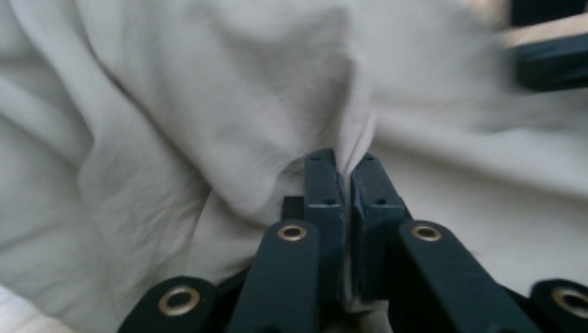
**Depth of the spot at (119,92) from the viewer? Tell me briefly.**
12.8 centimetres or so.

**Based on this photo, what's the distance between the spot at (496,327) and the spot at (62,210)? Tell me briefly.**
Close to 12.2 centimetres.

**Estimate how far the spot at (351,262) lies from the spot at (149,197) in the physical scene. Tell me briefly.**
Estimated: 7.1 centimetres.

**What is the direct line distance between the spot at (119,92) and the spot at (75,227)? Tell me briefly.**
5.0 centimetres or so.

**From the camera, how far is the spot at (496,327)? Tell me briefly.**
Close to 4.8 centimetres.

